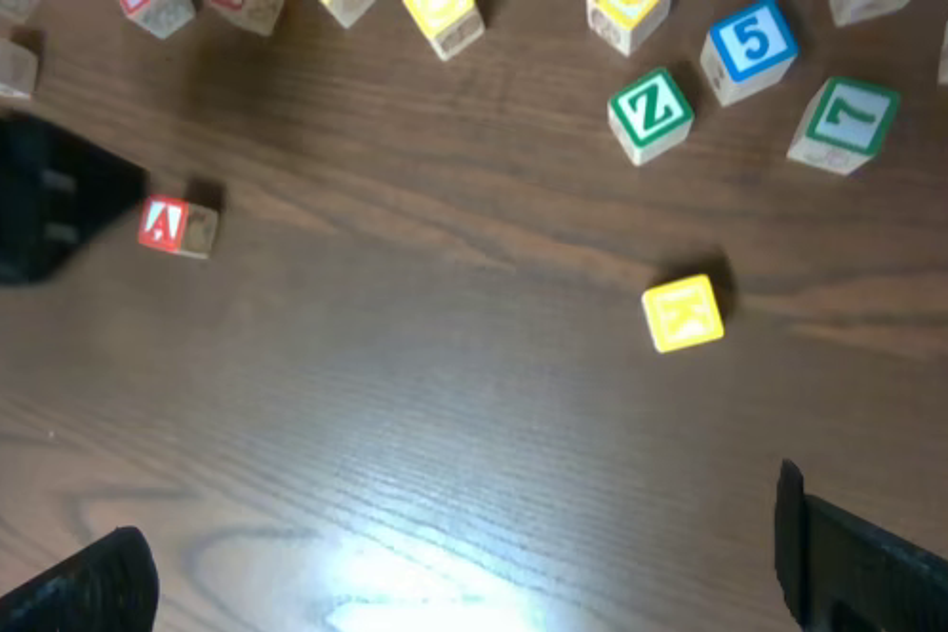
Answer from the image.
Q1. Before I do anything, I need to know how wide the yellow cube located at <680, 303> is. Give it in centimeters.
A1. 3.1 cm

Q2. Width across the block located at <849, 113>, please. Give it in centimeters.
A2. 3.5 cm

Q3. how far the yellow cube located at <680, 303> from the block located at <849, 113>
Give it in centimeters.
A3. 10.9 cm

